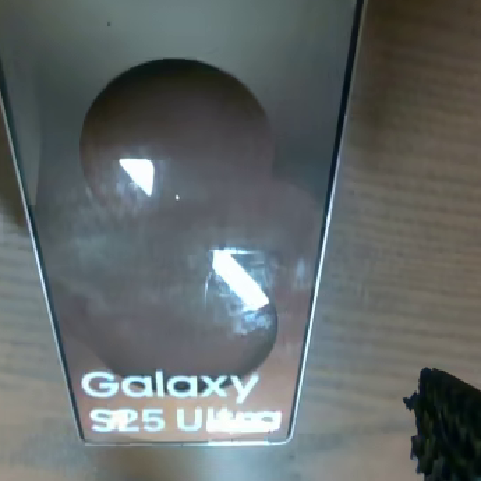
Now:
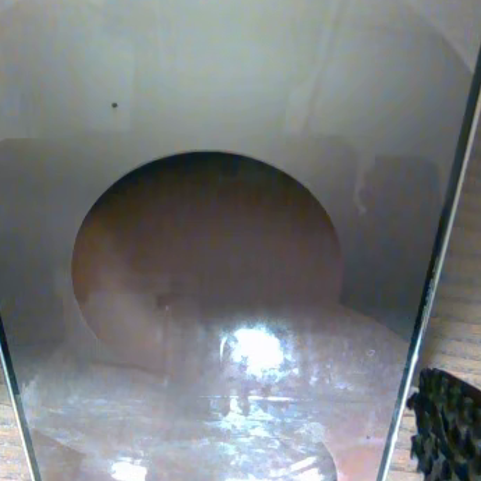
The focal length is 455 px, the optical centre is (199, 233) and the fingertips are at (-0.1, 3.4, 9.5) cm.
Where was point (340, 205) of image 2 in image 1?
[268, 96]
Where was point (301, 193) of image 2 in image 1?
[242, 93]
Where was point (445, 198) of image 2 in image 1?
[343, 86]
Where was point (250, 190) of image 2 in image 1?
[204, 87]
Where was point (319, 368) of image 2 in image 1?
[262, 231]
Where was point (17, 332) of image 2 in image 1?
[39, 198]
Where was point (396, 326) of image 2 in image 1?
[314, 193]
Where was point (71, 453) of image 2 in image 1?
[80, 299]
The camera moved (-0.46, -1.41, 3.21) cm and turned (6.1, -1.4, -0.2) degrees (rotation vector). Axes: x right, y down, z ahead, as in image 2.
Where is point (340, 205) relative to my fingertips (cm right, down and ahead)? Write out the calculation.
In image 1: (268, 96)
Lens distortion: small
With the camera's turn undone = (268, 96) rotated by (-6.1, 1.4, 0.2) degrees = (278, 147)
Shift in x = 278 - 340 = -62 px
Pixels from centre = 278 - 199 = 79 px
Depth = (focal length * move right - pixels from centre * move ahead) / shift = (455 * (-0.46) - 79 * 3.21) / (-62) = (-209.3 - 253.59) / (-62) = -462.89 / (-62) = 7.5 cm
Right of the camera = (x - centre x) * depth / focal length = (340 - 199) * 7.5 / 455 = 2.3 cm
Down from the camera = (y - centre y) * depth / focal length = (205 - 233) * 7.5 / 455 = -0.5 cm
Offset = (right, down, depth) - fingertips = (2.3, -0.5, 7.5) - (-0.1, 3.4, 9.5) = (2.4, -3.9, -2.0) cm
If I closed now, would that point be between the fingertips? no
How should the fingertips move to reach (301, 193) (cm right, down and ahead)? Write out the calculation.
In image 1: (242, 93)
Lens distortion: small
With the camera's turn undone = (242, 93) rotated by (-6.1, 1.4, 0.2) degrees = (252, 144)
Shift in x = 252 - 301 = -49 px
Pixels from centre = 252 - 199 = 53 px
Depth = (focal length * move right - pixels from centre * move ahead) / shift = (455 * (-0.46) - 53 * 3.21) / (-49) = (-209.3 - 170.13) / (-49) = -379.43 / (-49) = 7.7 cm
Right of the camera = (x - centre x) * depth / focal length = (301 - 199) * 7.7 / 455 = 1.7 cm
Down from the camera = (y - centre y) * depth / focal length = (193 - 233) * 7.7 / 455 = -0.7 cm
Offset = (right, down, depth) - fingertips = (1.7, -0.7, 7.7) - (-0.1, 3.4, 9.5) = (1.8, -4.1, -1.8) cm
If I closed now, would that point be between the fingertips? no
